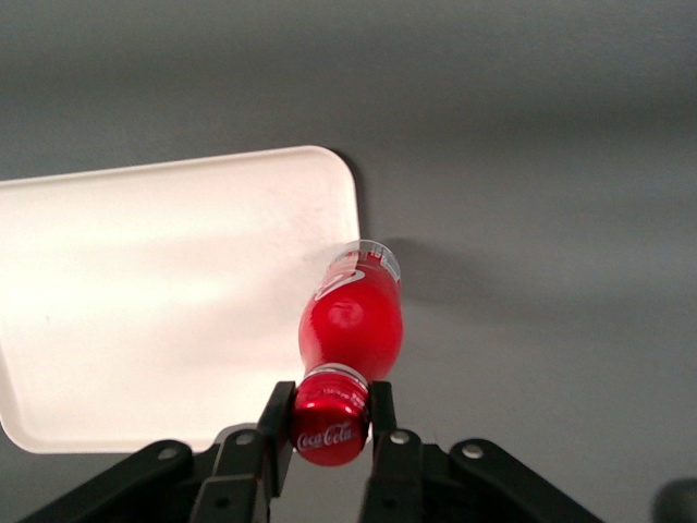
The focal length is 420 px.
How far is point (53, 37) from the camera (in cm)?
33.3
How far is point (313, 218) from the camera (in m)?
0.342
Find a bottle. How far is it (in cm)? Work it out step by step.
Location: (350, 335)
Opposite edges: (298, 337), (391, 368)
Span in the image = √((391 − 298)² + (368 − 337)²) = 98 px
Real span ≈ 4.4 cm
Depth = focal length × real span ÷ span in the image = 420 × 4.4 ÷ 98 = 18.9 cm
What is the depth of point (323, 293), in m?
0.199
